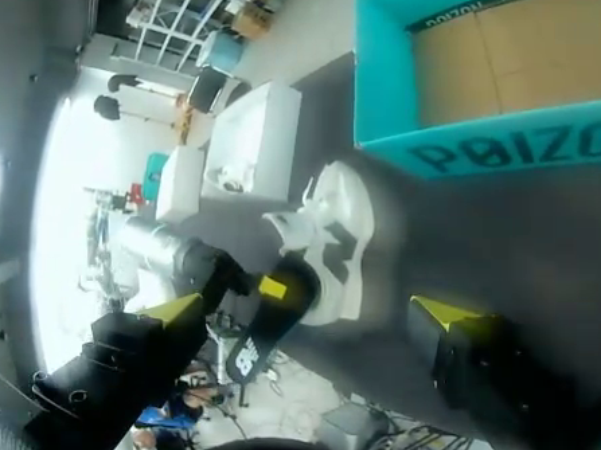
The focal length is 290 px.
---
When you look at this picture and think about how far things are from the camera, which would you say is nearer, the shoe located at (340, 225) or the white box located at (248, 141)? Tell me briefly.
The shoe.

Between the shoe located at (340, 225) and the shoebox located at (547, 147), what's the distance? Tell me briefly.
327 mm or so.

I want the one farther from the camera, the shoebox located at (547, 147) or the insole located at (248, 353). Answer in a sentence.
The insole sits farther back.

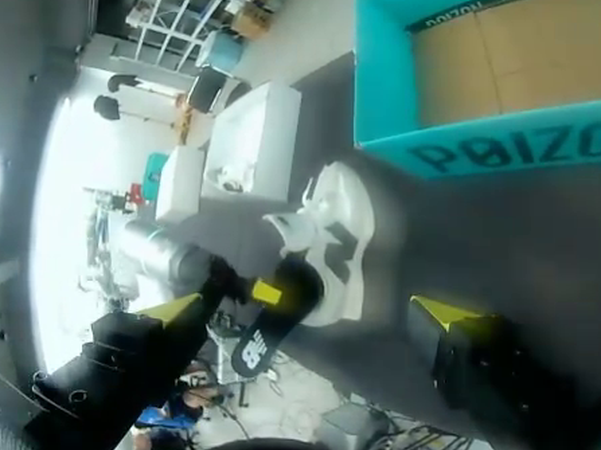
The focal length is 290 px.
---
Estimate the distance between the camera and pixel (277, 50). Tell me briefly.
Around 2476 mm.

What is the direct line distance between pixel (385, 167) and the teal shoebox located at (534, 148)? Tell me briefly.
About 271 mm apart.

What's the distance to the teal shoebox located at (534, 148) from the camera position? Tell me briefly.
Close to 207 mm.

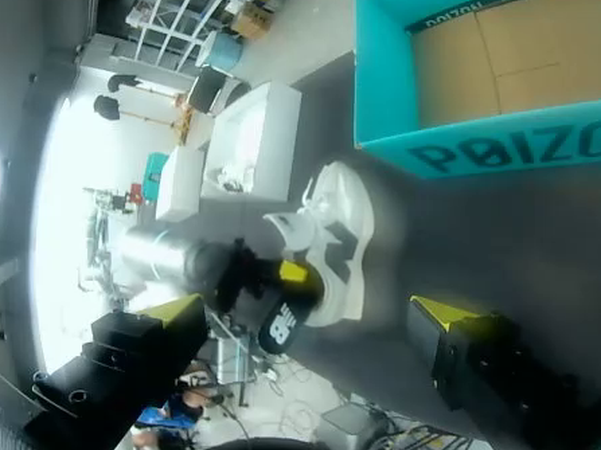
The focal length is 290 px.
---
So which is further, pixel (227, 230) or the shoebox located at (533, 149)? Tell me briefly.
pixel (227, 230)

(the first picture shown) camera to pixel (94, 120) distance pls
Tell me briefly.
Somewhere near 3504 mm.

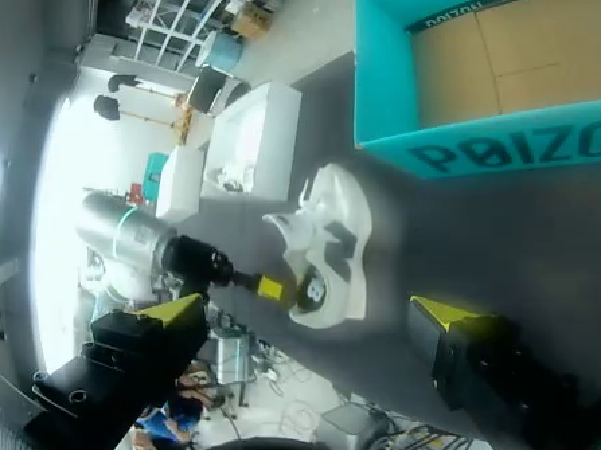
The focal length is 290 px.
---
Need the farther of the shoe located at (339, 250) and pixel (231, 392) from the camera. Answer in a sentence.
Pixel (231, 392) sits farther back.

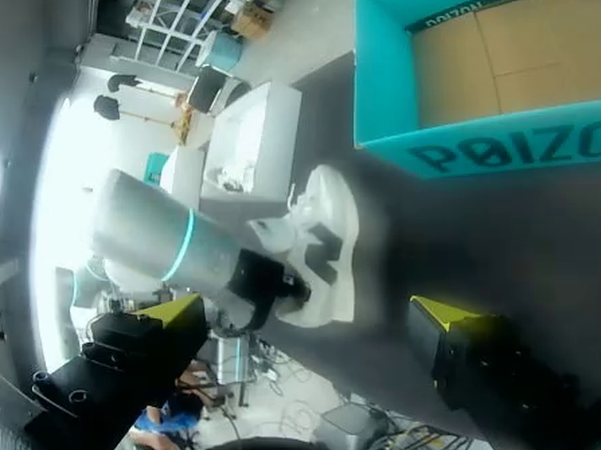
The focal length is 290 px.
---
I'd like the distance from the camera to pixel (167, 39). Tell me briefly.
Looks like 3340 mm.

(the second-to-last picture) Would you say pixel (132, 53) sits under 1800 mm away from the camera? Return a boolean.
False

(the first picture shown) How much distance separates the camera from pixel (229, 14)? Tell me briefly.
Depth: 3201 mm.

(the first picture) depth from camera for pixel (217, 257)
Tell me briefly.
Around 465 mm.

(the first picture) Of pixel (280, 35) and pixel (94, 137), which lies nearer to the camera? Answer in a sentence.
That's pixel (280, 35).

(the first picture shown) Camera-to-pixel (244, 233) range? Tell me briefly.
844 mm, roughly.

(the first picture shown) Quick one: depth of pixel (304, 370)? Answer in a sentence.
The depth is 1697 mm.

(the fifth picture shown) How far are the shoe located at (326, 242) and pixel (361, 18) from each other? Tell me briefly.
Around 348 mm.

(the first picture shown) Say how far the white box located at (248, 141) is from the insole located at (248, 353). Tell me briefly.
Just about 630 mm.

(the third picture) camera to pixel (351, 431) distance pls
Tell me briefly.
About 970 mm from the camera.

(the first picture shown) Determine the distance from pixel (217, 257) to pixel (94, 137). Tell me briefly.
Around 4619 mm, point to point.

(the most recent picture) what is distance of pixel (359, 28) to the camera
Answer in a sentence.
The camera is 318 mm from pixel (359, 28).

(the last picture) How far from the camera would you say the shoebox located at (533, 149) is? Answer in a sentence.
The camera is 212 mm from the shoebox located at (533, 149).

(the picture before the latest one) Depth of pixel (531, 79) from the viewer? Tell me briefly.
248 mm or so.

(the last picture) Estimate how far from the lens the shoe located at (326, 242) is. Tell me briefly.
About 443 mm.

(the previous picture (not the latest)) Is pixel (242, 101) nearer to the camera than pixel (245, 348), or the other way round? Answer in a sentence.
Pixel (242, 101) is in front.

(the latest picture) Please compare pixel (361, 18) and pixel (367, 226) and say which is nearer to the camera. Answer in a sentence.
Pixel (361, 18) is closer.

